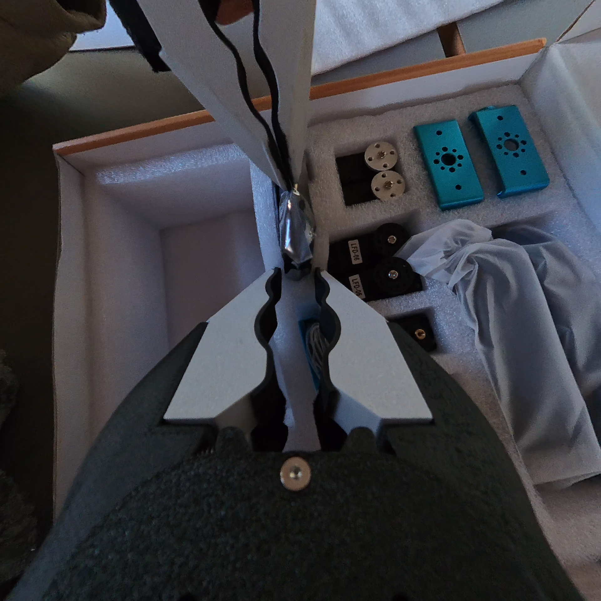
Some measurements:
[request] If you measured from the camera, how much farther would the spot at pixel (195, 256) be than the crumpled translucent bag at (520, 309)?
[reply] 8.8 cm
[request] If you measured from the camera, how much farther would the spot at pixel (43, 518) be than the spot at pixel (214, 574)?
[reply] 14.3 cm
[request] I want to know how far the spot at pixel (463, 228) is from the camera.
[reply] 13.4 cm
[request] What is the Euclidean distance between the spot at pixel (43, 518) and the crumpled translucent bag at (520, 309)?
[reply] 33.5 cm
[request] Can you measure the spot at pixel (463, 228) to the spot at pixel (69, 404)?
[reply] 21.6 cm
[request] What's the spatial distance between the spot at pixel (546, 473) and the spot at pixel (500, 250)?
[reply] 10.3 cm
[request] Please tell me the depth of the spot at pixel (69, 404) as seen from the camera.
[reply] 12.0 cm
[request] Camera-to-spot at pixel (546, 473) range?
[reply] 11.2 cm
